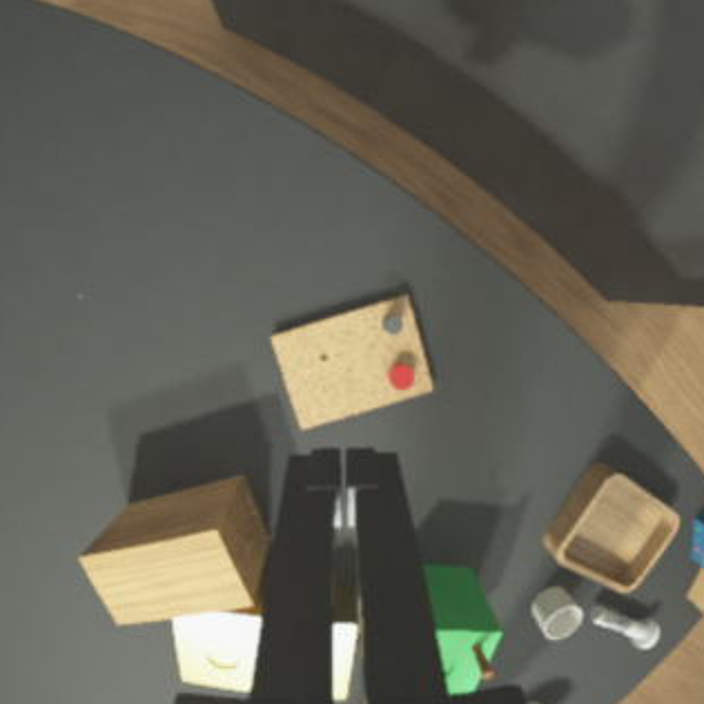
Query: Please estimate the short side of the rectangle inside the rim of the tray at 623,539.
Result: 7 cm
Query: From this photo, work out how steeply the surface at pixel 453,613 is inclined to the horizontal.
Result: 90°
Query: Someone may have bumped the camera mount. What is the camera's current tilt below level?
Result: 83°
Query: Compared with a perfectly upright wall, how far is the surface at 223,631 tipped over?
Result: 90°
